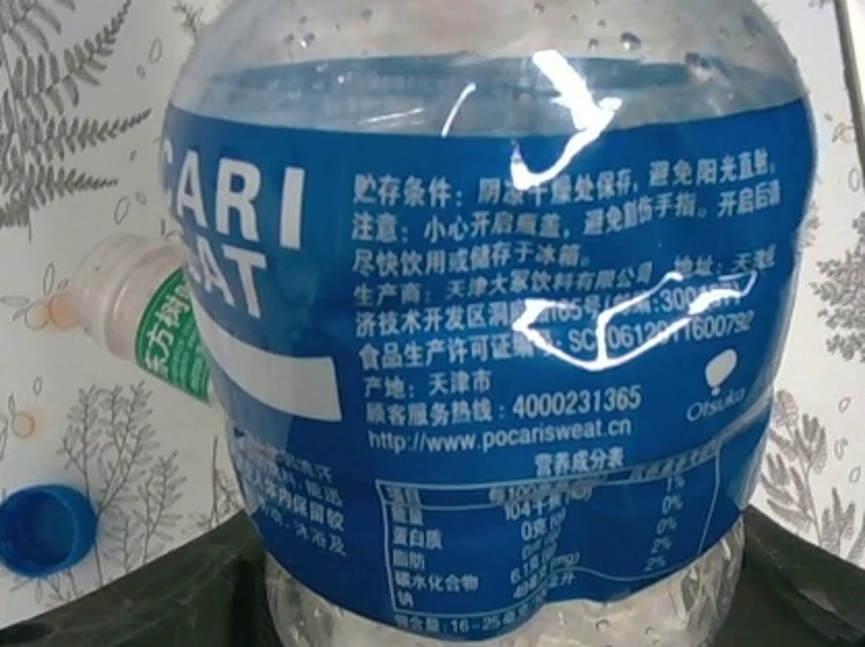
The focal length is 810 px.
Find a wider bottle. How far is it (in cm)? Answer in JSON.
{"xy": [489, 153], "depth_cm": 5.6}
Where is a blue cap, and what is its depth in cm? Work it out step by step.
Pixel: (42, 530)
Opposite edges: (43, 486), (43, 575)
Size in the image = 575 - 486 = 89 px
Actual size ≈ 3.0 cm
Depth = focal length * actual size / size in the image = 810 * 3.0 / 89 = 27.3 cm
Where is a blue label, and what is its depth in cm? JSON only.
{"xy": [497, 350], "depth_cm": 6.0}
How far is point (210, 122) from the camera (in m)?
0.062
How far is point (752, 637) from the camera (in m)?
0.099
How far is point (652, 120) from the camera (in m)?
0.059
